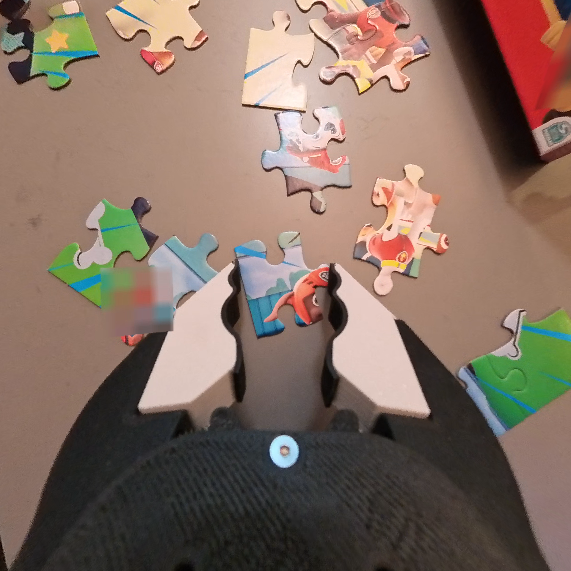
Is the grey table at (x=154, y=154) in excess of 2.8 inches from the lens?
yes
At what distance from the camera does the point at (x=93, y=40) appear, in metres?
0.166 metres
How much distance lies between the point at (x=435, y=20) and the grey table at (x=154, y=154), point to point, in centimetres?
21.8 centimetres
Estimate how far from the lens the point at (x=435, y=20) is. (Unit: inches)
6.7 inches
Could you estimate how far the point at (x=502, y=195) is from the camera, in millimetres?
161 millimetres
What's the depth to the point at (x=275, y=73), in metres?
0.165 metres
